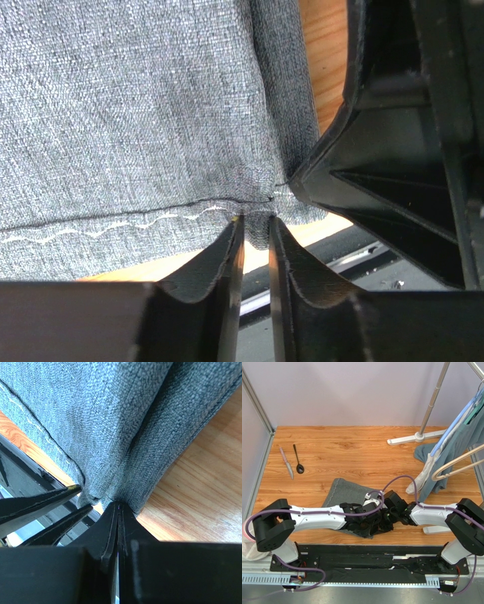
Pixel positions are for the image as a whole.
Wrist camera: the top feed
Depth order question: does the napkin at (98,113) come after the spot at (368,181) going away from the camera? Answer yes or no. Yes
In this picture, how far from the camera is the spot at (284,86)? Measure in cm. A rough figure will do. 13 cm
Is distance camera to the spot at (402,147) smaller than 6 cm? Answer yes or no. No
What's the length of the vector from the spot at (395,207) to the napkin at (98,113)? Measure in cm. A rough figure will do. 11 cm
